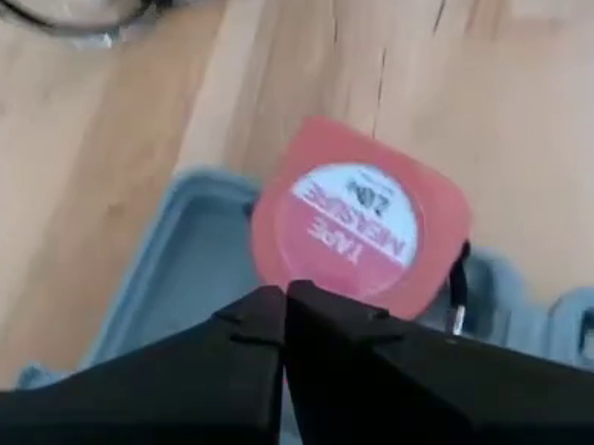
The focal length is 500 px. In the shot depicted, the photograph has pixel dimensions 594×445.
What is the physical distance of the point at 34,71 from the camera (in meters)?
0.221

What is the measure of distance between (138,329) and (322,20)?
0.541 feet

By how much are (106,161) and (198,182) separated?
0.045 metres

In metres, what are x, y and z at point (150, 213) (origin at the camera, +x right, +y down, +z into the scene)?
(-0.059, -0.004, 0.194)

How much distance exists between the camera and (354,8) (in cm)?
24.2

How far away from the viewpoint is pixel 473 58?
232 mm

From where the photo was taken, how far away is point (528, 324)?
0.169 metres

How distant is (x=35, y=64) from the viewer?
0.731 ft

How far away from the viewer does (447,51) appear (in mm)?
233

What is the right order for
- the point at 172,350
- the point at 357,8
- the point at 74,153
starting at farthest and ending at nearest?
the point at 357,8, the point at 74,153, the point at 172,350

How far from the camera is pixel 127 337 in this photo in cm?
17.2

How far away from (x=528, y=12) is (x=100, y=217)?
0.215 metres

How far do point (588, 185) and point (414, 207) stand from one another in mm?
97

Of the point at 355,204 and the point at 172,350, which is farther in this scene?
the point at 355,204

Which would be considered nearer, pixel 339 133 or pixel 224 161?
pixel 339 133

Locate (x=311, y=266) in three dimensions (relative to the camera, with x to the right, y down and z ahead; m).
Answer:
(0.004, 0.013, 0.147)

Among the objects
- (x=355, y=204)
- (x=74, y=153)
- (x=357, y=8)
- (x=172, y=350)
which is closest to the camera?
(x=172, y=350)

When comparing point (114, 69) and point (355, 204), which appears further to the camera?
point (114, 69)

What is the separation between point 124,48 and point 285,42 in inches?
3.03

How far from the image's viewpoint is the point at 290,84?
223 mm

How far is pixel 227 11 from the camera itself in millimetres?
239

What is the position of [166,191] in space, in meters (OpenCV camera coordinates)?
(-0.051, -0.012, 0.188)

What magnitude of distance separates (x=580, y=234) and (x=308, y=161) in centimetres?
11.3
